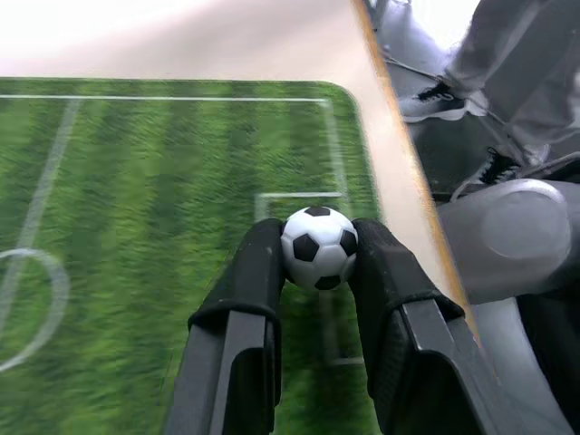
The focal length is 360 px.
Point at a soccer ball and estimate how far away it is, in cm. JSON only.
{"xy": [319, 236], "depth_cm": 8.6}
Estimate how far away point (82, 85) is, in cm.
16.2
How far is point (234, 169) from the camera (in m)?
0.136
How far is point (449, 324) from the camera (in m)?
0.062
